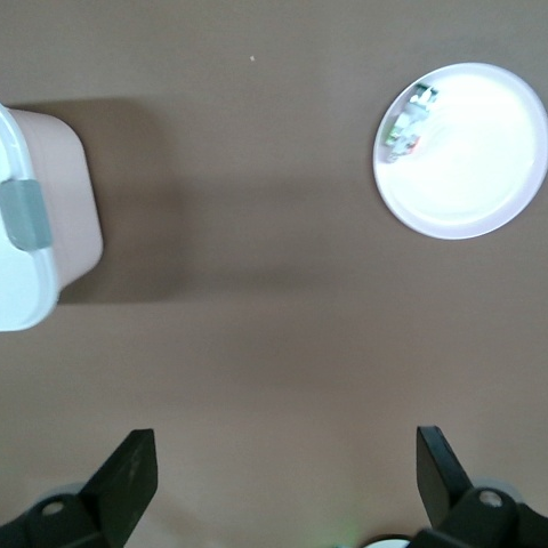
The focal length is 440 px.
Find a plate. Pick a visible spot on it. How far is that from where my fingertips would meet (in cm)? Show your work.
Where the fingertips would meet: at (286, 436), depth ~ 16.4 cm
Plate: at (464, 137), depth ~ 48.5 cm
Ahead = object depth - fingertip depth = 48.5 - 16.4 = 32.1 cm
Right of the fingertips ~ 17.4 cm
Down from the fingertips ~ -21.2 cm
Distance = sqrt(ahead**2 + right**2 + down**2) = sqrt(32.1**2 + 17.4**2 + (-21.2)**2) = 42.2 cm
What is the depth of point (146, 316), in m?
0.600
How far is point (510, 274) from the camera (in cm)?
52.5
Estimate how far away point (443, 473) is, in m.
0.117
